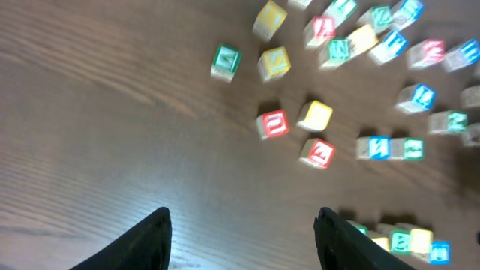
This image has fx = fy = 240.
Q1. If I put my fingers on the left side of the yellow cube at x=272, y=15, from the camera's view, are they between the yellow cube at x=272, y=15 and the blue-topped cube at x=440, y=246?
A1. no

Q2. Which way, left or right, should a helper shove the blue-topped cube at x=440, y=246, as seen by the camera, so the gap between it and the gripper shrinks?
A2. left

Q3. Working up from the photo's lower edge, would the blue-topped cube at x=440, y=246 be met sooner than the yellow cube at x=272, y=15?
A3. yes

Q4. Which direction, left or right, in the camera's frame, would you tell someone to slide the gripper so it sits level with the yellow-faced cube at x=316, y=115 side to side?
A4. right

